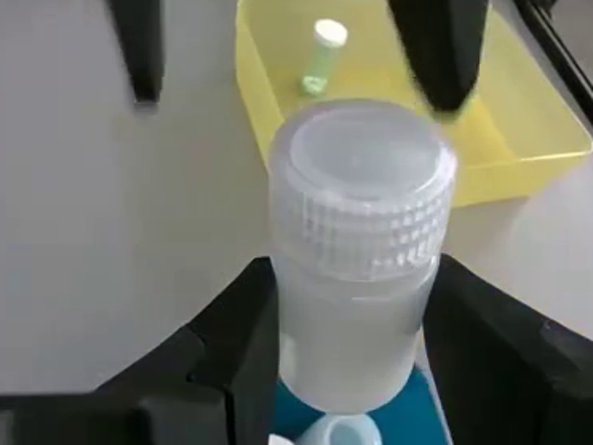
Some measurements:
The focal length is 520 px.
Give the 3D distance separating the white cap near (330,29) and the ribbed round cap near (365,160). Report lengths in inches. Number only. 13.7
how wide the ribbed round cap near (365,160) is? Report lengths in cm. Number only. 2.9
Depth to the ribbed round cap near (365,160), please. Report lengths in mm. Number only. 84
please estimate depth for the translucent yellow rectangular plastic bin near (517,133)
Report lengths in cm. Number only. 45.6
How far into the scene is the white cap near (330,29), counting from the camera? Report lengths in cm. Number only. 40.9
